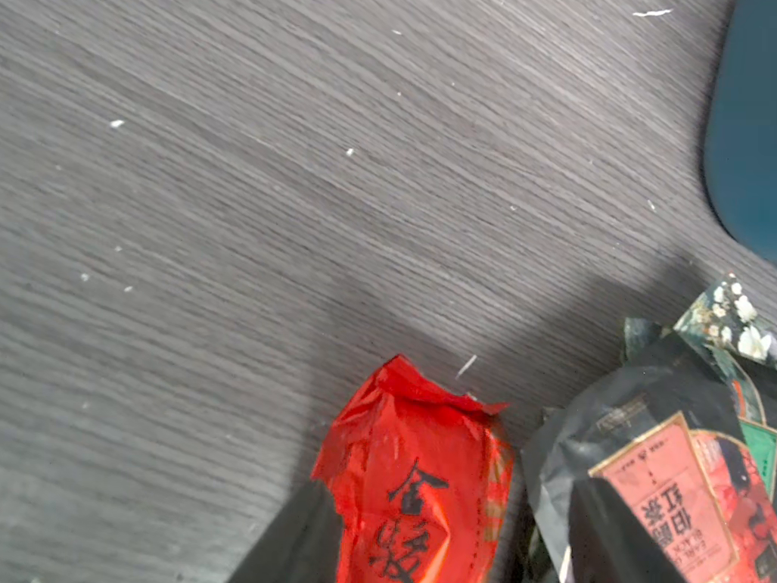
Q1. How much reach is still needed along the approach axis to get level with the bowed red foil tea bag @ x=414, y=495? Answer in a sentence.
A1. Measured along the approach axis, the fingertips are short of the bowed red foil tea bag @ x=414, y=495 by 2.7 cm.

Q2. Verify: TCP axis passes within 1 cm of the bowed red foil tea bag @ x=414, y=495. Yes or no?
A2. No.

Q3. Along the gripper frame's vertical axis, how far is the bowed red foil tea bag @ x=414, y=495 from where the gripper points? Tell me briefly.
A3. Shift 3.1 cm down.

